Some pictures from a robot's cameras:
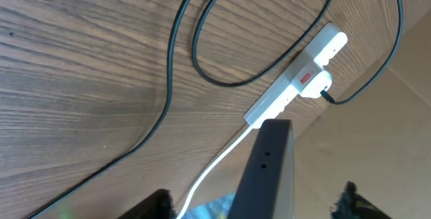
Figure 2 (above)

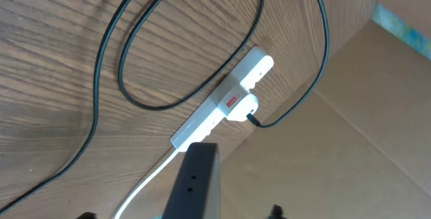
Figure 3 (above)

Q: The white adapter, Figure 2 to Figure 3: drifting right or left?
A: Left
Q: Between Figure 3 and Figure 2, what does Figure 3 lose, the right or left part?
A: Left
